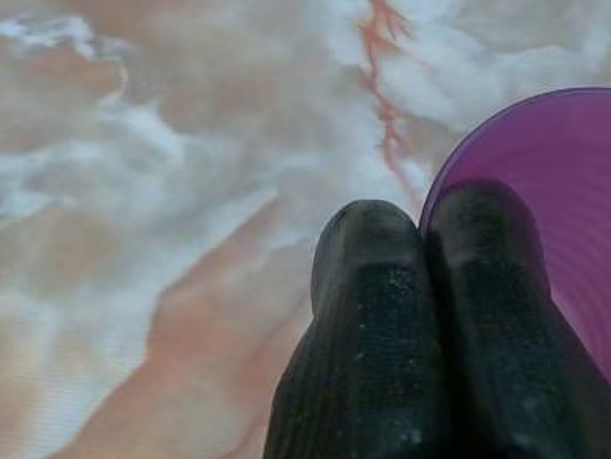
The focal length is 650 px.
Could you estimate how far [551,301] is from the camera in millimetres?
72

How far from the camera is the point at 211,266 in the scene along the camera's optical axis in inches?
8.26

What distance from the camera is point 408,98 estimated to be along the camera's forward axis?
0.813ft

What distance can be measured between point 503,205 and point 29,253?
6.47 inches

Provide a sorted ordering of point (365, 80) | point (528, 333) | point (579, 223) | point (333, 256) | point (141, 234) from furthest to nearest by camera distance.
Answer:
point (365, 80) > point (141, 234) > point (579, 223) > point (333, 256) > point (528, 333)

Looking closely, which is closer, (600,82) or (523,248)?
(523,248)

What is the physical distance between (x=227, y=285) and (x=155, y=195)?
0.042m

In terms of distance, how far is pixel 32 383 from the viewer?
0.191 m

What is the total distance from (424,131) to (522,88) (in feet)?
0.159

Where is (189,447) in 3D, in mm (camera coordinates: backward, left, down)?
(-183, 31, 59)

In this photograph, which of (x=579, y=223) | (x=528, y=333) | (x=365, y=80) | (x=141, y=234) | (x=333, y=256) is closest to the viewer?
(x=528, y=333)

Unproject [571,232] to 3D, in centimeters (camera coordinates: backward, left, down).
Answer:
(-13.8, -5.9, 0.1)

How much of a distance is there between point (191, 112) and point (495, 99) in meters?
0.117

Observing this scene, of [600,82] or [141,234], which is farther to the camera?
[600,82]

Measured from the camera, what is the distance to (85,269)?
20.9cm

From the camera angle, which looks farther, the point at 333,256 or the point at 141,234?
the point at 141,234

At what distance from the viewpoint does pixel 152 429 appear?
0.185 metres

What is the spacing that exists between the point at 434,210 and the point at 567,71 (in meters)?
0.190

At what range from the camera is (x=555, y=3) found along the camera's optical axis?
27.9 cm

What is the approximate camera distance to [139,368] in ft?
0.635

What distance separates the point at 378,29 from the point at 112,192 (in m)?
0.126

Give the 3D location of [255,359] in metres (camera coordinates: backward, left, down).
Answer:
(-0.195, 0.014, 0.038)

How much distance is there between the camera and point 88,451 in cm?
18.2
